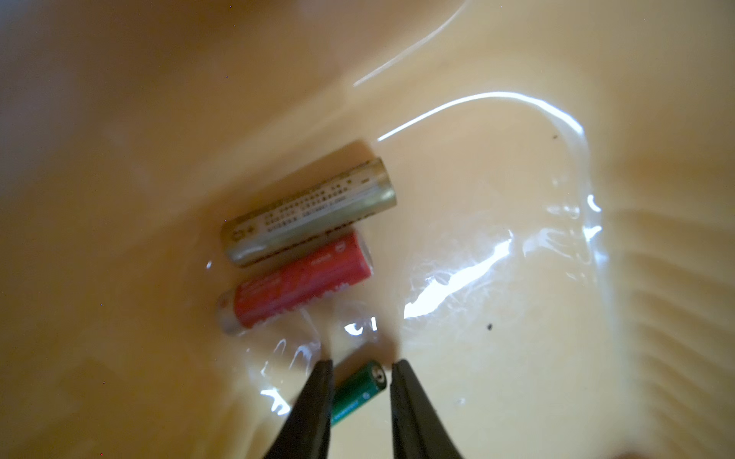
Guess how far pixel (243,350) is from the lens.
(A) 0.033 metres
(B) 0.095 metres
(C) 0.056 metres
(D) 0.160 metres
B
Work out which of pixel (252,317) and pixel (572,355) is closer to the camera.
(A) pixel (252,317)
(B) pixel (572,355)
A
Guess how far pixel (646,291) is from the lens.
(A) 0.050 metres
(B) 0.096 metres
B
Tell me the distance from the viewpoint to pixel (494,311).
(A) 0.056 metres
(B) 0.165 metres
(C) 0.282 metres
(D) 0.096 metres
D
